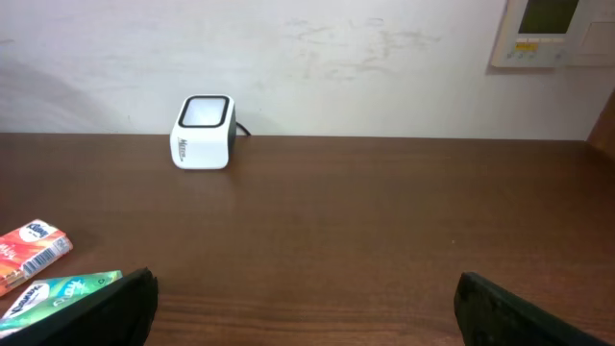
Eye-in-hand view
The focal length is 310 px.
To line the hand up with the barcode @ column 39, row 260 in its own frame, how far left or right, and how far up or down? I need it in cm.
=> left: 26.7 centimetres, then down: 13.9 centimetres
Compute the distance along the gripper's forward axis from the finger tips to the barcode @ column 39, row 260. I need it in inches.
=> around 6.7 inches
